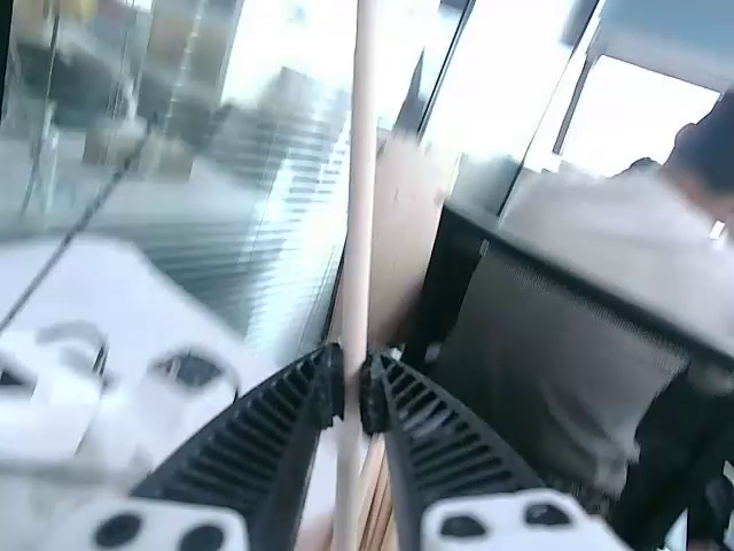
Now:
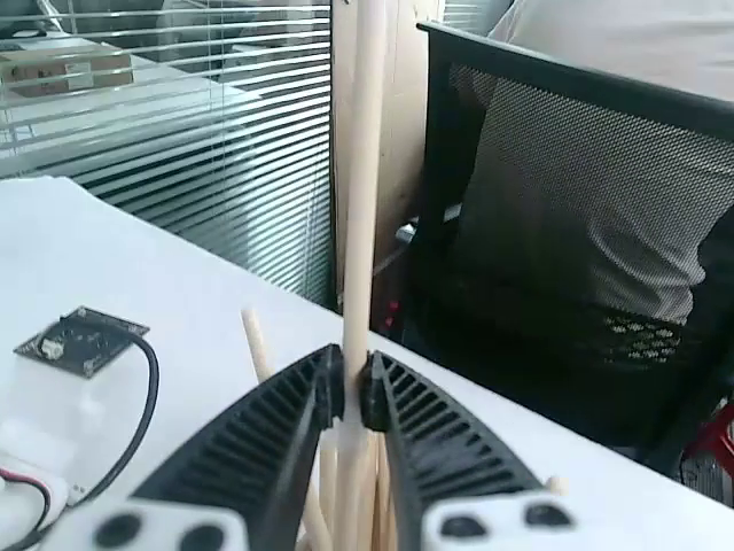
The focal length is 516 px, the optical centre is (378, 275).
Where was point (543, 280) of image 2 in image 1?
[503, 424]
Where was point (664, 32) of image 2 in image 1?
[623, 247]
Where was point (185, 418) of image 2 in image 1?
hidden
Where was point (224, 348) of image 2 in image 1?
hidden
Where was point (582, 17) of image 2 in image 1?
[563, 222]
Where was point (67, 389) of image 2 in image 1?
[178, 394]
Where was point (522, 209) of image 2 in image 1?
[495, 358]
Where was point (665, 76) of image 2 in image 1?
[621, 279]
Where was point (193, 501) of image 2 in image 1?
on the gripper
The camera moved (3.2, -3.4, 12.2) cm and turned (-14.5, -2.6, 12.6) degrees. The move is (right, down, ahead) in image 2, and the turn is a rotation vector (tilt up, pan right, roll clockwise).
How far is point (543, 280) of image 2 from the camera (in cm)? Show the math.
Match in image 1: (503, 424)
Lens distortion: small
Corrected for the turn = (503, 424) rotated by (14.5, 2.6, -12.6) degrees = (538, 259)
Parallax in y = 259 - 280 = -21 px
Pixels from centre = 259 - 275 = -16 px
Depth = (focal length * move down - pixels from centre * move ahead) / parallax = (516 * (-3.4) - (-16) * 12.2) / (-21) = (-1754.4 - (-195.2)) / (-21) = -1559.2 / (-21) = 74.2 cm
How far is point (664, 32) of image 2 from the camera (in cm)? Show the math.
Match in image 1: (623, 247)
Lens distortion: small
Corrected for the turn = (623, 247) rotated by (14.5, 2.6, -12.6) degrees = (640, 48)
Parallax in x = 640 - 664 = -24 px
Pixels from centre = 640 - 378 = 262 px
Depth = (focal length * move right - pixels from centre * move ahead) / parallax = (516 * 3.2 - 262 * 12.2) / (-24) = (1651.2 - 3196.4) / (-24) = -1545.2 / (-24) = 64.4 cm
